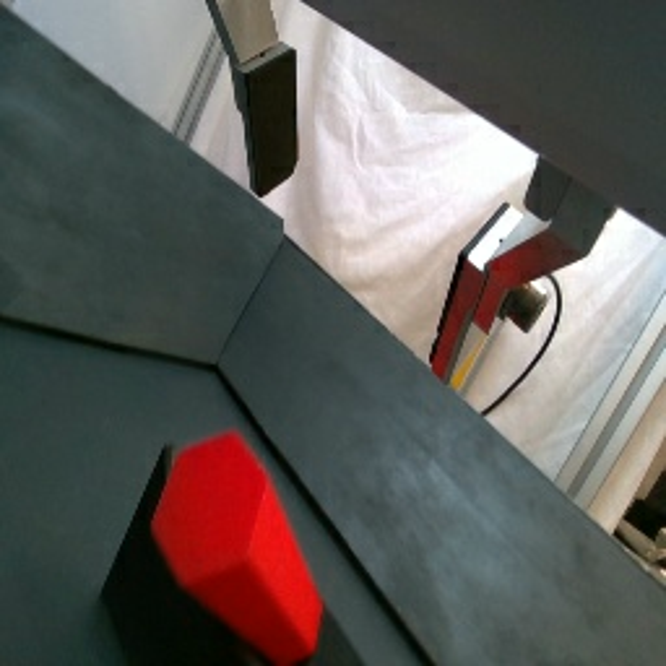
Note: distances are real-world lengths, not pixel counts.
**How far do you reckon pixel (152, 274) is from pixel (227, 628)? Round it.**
They're about 34 cm apart.

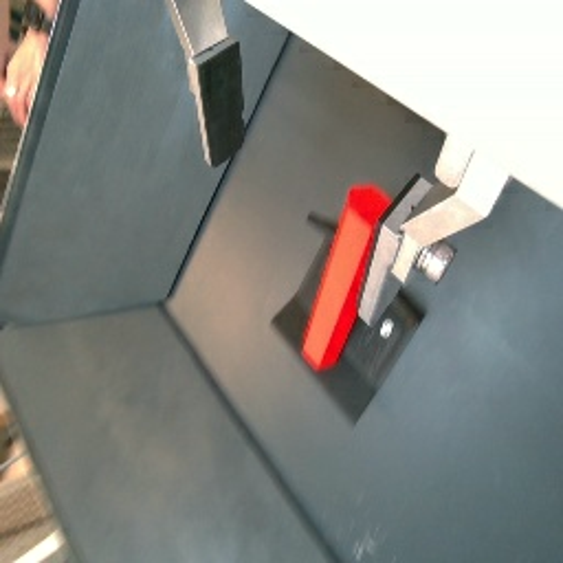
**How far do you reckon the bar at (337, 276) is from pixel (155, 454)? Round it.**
They're about 29 cm apart.

